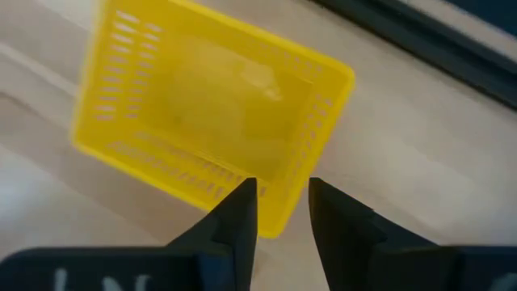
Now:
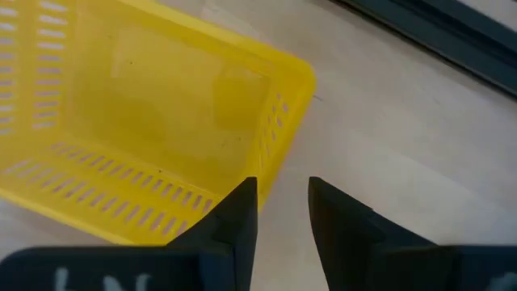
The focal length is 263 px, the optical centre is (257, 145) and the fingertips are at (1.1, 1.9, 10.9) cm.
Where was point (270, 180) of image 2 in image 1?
[308, 170]
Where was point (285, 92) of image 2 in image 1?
[325, 92]
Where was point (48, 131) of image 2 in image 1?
[131, 121]
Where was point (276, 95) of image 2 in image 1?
[317, 96]
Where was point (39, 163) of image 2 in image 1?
[126, 144]
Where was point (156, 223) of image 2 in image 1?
[218, 193]
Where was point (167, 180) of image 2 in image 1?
[220, 167]
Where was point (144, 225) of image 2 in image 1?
[209, 193]
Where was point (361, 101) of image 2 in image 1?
[384, 105]
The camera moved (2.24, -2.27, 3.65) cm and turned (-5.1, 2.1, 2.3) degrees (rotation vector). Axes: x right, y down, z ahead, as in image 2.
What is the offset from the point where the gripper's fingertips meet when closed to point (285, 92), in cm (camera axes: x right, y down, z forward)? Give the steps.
Same point in image 1: (325, 92)
Lens distortion: small
Corrected for the turn = (325, 92) rotated by (5.1, -2.1, -2.3) degrees = (314, 65)
Parallax in x = 314 − 285 = 29 px
Pixels from centre = 314 − 257 = 57 px
Depth = (focal length × move right − pixels from centre × move ahead) ÷ parallax = (263 × 2.24 − 57 × 3.65) ÷ 29 = (589.12 − 208.05) ÷ 29 = 381.07 ÷ 29 = 13.1 cm
Right of the camera = (x − centre x) × depth ÷ focal length = (285 − 257) × 13.1 ÷ 263 = 1.4 cm
Down from the camera = (y − centre y) × depth ÷ focal length = (92 − 145) × 13.1 ÷ 263 = -2.6 cm
From the fingertips = (right, down, depth) − fingertips = (1.4, -2.6, 13.1) − (1.1, 1.9, 10.9) = (0.3, -4.5, 2.2) cm
Between the fingers? no
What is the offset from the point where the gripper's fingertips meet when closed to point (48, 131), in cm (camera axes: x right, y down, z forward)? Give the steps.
Same point in image 1: (131, 121)
Lens distortion: small
Corrected for the turn = (131, 121) rotated by (5.1, -2.1, -2.3) degrees = (116, 102)
Parallax in x = 116 − 48 = 68 px
Pixels from centre = 116 − 257 = -141 px
Depth = (focal length × move right − pixels from centre × move ahead) ÷ parallax = (263 × 2.24 − (-141) × 3.65) ÷ 68 = (589.12 − (-514.65)) ÷ 68 = 1103.77 ÷ 68 = 16.2 cm
Right of the camera = (x − centre x) × depth ÷ focal length = (48 − 257) × 16.2 ÷ 263 = -12.9 cm
Down from the camera = (y − centre y) × depth ÷ focal length = (131 − 145) × 16.2 ÷ 263 = -0.9 cm
From the fingertips = (right, down, depth) − fingertips = (-12.9, -0.9, 16.2) − (1.1, 1.9, 10.9) = (-14.0, -2.8, 5.3) cm
Between the fingers? no
